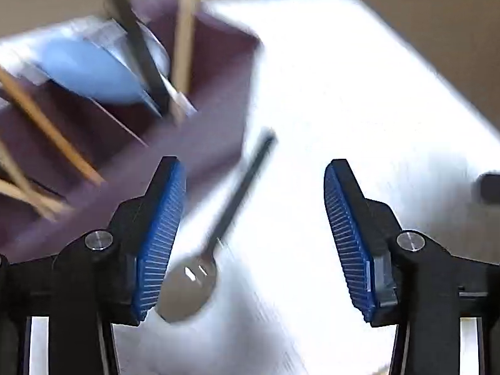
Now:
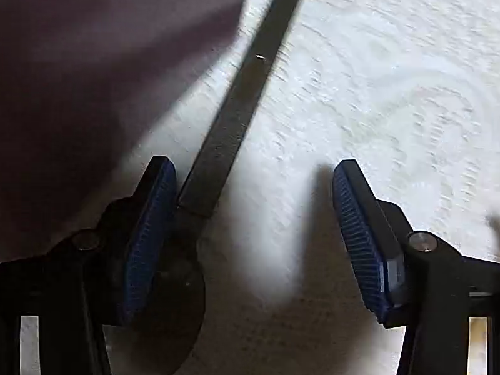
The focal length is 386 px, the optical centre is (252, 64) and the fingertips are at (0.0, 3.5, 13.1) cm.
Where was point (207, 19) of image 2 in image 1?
[223, 151]
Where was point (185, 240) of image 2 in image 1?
[201, 261]
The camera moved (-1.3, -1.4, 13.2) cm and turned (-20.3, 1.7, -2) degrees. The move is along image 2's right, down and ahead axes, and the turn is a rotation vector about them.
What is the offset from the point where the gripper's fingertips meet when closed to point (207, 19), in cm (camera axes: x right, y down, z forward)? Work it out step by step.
In image 1: (223, 151)
Lens distortion: small
With the camera's turn undone = (223, 151) rotated by (20.3, -1.7, 2) degrees = (211, 11)
Disparity in y = 11 - 19 = -8 px, too small to triangulate
Depth: about 11.7 cm
Right of the camera = (x - centre x) * depth / focal length = (207 - 252) * 11.7 / 386 = -1.4 cm
Down from the camera = (y - centre y) * depth / focal length = (19 - 64) * 11.7 / 386 = -1.4 cm
From the fingertips = (right, down, depth) - fingertips = (-1.4, -1.4, 11.7) - (0.0, 3.5, 13.1) = (-1.4, -4.9, -1.4) cm
Would the fingertips close on that exact spot? no
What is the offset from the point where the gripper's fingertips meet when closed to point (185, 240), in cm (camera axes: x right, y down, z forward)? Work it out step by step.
In image 1: (201, 261)
Lens distortion: too large to triangulate
Depth: about 11.5 cm
Right of the camera: about -2.2 cm
Down from the camera: about 5.8 cm
From the fingertips = (right, down, depth) - fingertips = (-2.2, 5.8, 11.5) - (0.0, 3.5, 13.1) = (-2.2, 2.3, -1.6) cm
Would the fingertips close on that exact spot? no
